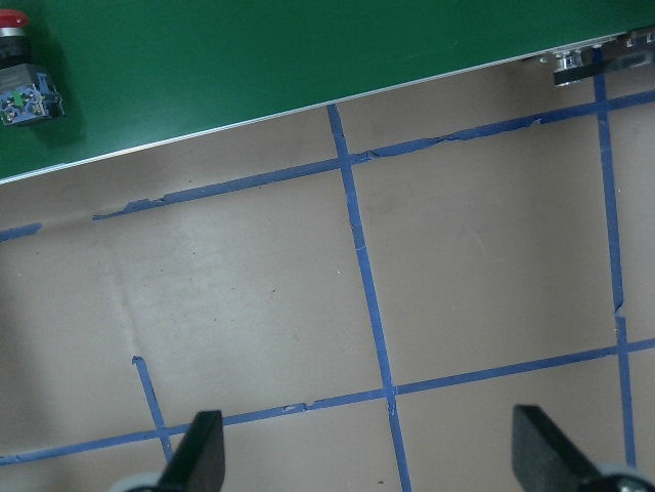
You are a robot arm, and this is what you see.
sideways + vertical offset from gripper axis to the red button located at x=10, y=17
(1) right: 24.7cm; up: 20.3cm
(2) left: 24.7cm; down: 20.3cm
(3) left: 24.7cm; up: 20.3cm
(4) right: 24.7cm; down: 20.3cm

3

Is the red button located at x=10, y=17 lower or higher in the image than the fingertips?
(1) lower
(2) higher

2

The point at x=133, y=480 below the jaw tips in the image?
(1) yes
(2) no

1

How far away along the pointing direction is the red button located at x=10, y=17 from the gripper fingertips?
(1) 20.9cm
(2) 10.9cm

1

